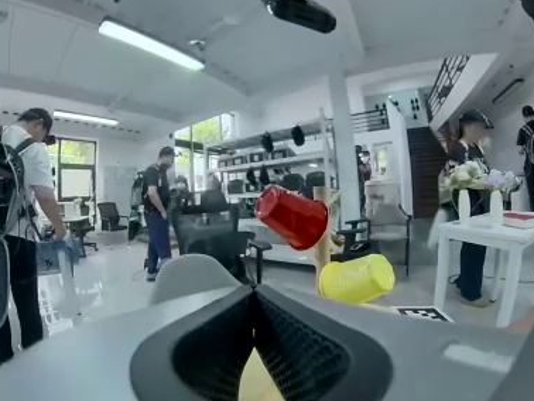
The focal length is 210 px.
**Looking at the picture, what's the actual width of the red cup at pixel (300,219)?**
58 mm or so.

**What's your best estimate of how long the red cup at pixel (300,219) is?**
Approximately 95 mm.

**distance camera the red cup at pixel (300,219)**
That's 263 mm.

